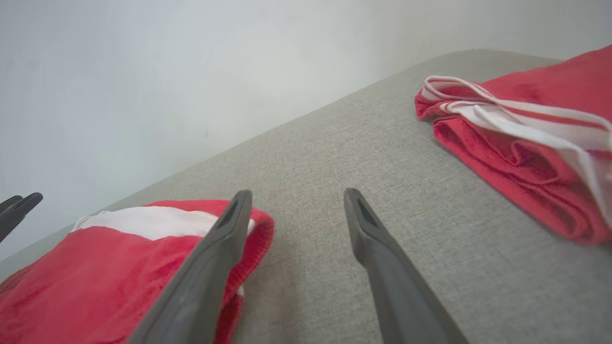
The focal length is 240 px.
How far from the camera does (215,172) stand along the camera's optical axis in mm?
285

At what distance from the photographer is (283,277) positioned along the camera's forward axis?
0.141m

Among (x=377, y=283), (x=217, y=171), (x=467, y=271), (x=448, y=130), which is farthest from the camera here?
(x=217, y=171)

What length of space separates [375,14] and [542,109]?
422mm

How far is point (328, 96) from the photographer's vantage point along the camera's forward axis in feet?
1.652

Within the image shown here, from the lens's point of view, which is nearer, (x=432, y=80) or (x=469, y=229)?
(x=469, y=229)

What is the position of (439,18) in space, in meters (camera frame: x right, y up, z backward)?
(0.267, 0.343, -0.453)

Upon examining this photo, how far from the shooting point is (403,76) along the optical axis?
0.334m

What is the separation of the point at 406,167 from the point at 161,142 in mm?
514

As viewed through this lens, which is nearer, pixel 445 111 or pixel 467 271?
pixel 467 271

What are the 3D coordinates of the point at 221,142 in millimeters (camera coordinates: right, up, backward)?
(-189, 107, -521)

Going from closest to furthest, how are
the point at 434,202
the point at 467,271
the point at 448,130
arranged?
the point at 467,271, the point at 434,202, the point at 448,130

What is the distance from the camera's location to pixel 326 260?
0.140 meters

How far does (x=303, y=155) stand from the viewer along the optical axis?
0.784ft

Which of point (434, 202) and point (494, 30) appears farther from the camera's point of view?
point (494, 30)

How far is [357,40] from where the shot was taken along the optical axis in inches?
17.97

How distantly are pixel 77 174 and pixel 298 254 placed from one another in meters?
0.623

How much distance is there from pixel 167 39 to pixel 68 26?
0.161 metres

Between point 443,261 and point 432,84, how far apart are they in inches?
5.76

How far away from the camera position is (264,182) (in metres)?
0.225

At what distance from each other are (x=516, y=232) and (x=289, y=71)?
46.0 cm

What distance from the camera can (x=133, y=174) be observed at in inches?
20.74

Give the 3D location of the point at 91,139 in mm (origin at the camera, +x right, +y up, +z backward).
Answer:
(-449, 107, -475)
